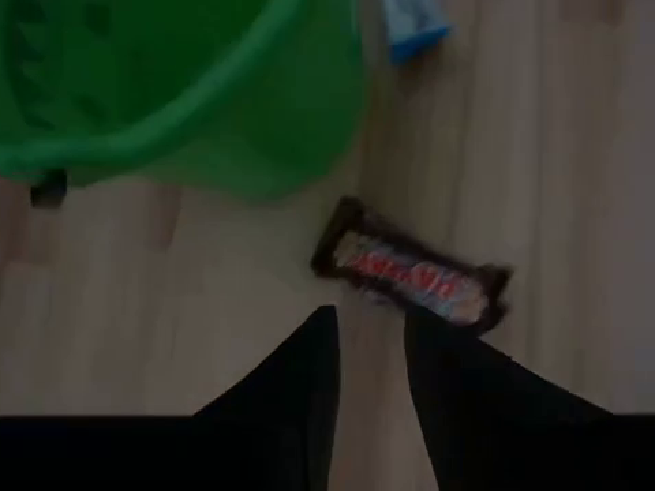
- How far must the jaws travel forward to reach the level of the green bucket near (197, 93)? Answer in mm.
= 23
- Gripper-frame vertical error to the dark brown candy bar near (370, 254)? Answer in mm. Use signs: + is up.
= -26
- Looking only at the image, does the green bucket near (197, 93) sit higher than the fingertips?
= yes
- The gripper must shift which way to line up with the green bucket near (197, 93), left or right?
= left
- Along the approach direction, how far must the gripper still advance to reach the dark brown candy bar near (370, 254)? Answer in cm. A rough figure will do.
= 11
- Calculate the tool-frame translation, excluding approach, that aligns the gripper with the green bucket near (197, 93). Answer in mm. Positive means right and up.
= -45, 53
